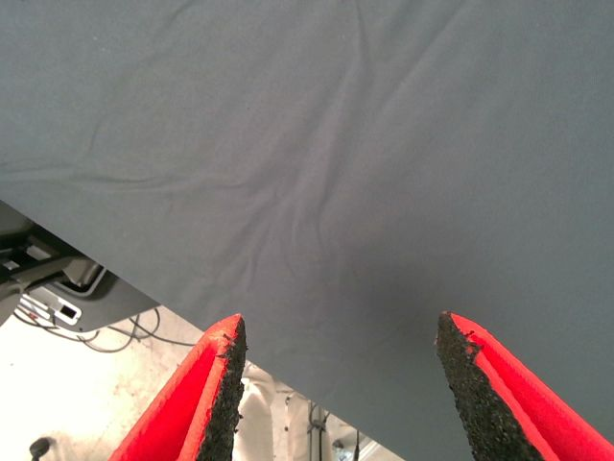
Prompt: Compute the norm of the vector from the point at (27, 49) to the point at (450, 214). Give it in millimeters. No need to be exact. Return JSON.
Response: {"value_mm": 348}

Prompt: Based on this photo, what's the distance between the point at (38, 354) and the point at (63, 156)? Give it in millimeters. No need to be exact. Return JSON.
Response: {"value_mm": 1496}

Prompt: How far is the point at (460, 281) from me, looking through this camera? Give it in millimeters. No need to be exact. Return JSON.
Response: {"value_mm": 328}

